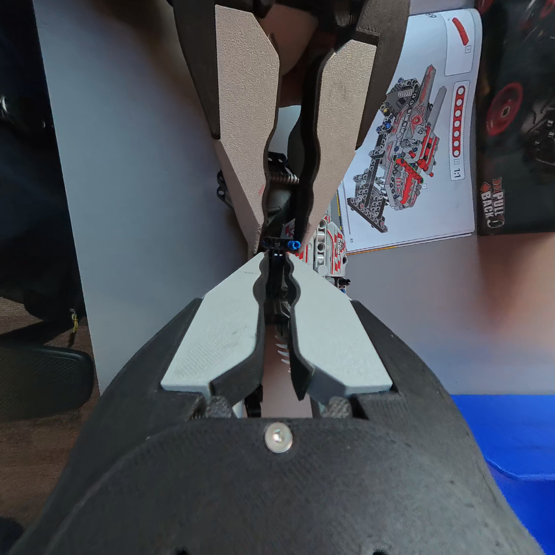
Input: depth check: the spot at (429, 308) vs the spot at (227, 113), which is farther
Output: spot at (429, 308)
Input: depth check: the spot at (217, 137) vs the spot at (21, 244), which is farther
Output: spot at (21, 244)
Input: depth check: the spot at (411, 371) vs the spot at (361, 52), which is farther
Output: spot at (361, 52)
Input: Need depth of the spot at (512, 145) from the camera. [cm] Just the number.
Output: 18.4
